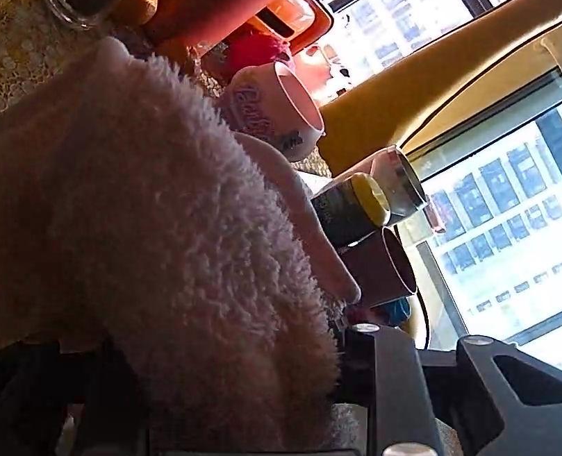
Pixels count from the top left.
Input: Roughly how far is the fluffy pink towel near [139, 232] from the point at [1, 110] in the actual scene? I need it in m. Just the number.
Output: 0.271
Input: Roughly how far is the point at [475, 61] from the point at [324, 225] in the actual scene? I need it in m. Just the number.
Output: 0.697
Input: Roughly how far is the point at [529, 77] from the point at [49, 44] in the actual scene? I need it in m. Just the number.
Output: 1.158
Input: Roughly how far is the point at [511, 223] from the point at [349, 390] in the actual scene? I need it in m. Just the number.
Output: 2.905
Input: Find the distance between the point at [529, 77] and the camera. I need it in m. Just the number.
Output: 1.158
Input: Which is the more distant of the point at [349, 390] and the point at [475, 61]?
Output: point at [475, 61]
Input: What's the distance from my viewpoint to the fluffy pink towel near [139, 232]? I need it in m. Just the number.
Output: 0.078
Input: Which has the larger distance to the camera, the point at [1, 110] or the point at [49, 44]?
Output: point at [49, 44]
